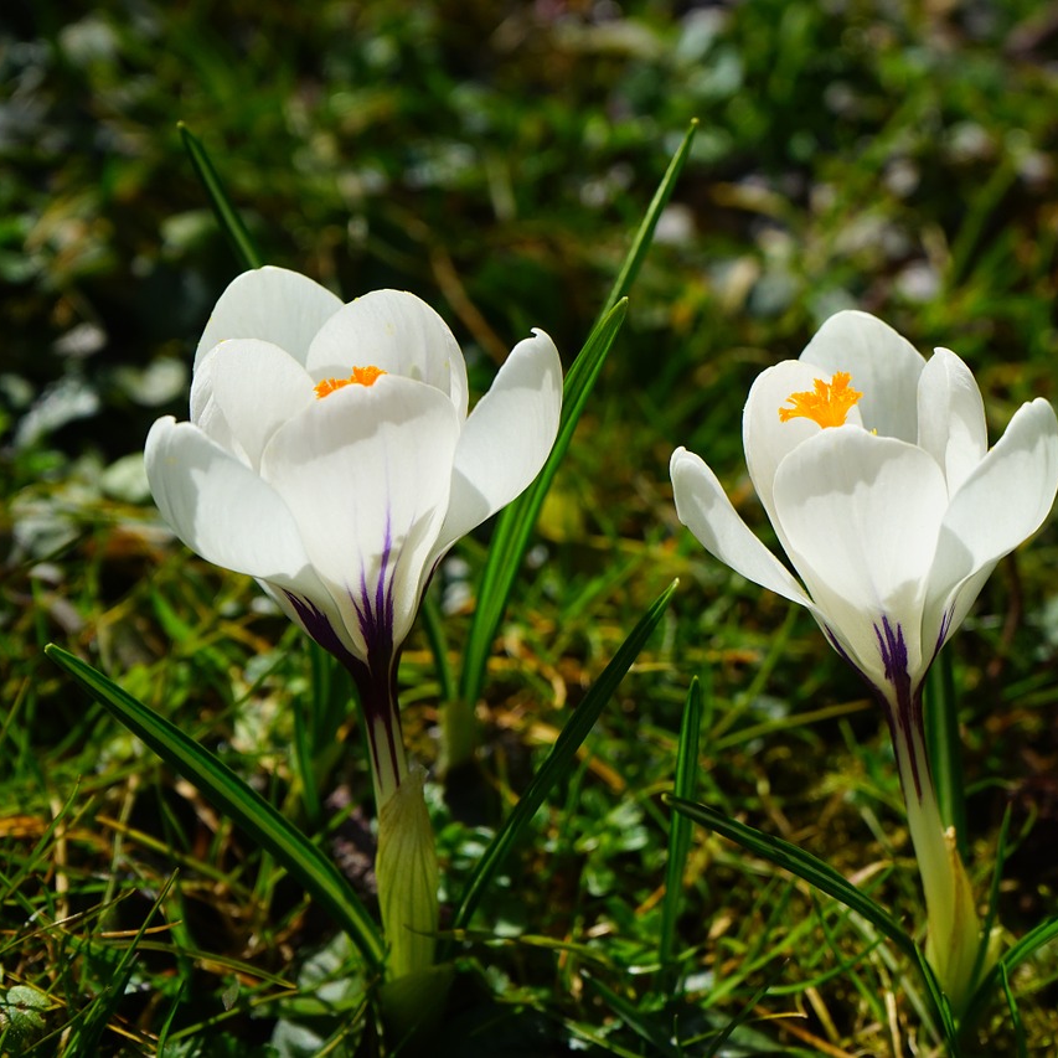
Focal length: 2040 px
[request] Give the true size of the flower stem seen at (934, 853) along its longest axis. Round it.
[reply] 4 cm
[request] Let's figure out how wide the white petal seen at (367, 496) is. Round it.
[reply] 2 cm
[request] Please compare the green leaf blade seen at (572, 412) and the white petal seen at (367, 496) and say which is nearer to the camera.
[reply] the white petal
